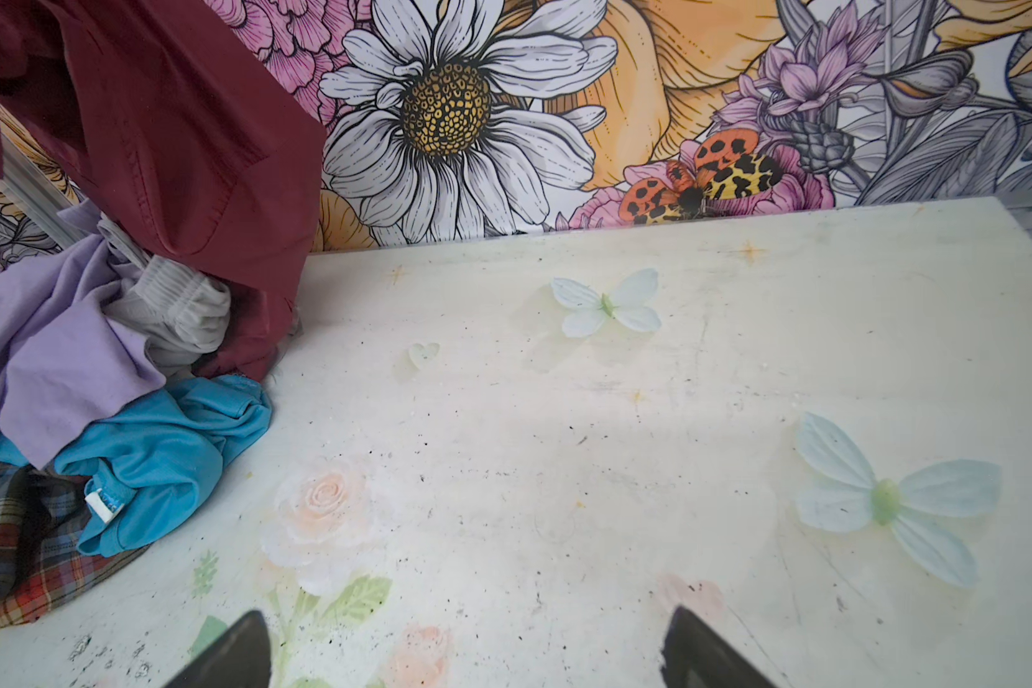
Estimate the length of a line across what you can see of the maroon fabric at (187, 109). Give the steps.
Actual span: about 14.7 cm
Edges: (84, 191), (254, 57)
Apparent span = sqrt((254 - 84)^2 + (191 - 57)^2) = 216 px
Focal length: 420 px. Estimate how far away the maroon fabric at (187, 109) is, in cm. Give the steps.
Depth = focal length * actual span / apparent span = 420 * 14.7 / 216 = 28.6 cm
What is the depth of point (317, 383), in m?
0.437
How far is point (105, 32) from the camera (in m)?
0.247
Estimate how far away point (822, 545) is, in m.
0.258
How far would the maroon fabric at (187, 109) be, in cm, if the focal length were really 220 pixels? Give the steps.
Depth = focal length * actual span / apparent span = 220 * 14.7 / 216 = 15.0 cm
